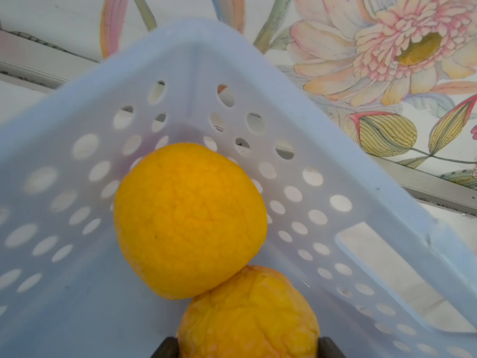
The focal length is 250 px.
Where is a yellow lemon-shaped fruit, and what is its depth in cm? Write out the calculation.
Location: (189, 212)
Opposite edges: (143, 159), (230, 276)
Span in the image = √((230 − 143)² + (276 − 159)²) = 146 px
True span ≈ 5.2 cm
Depth = focal length × true span / span in the image = 250 × 5.2 / 146 = 8.9 cm
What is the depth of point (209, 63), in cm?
8.6
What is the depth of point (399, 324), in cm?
12.4
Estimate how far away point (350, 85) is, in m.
0.178
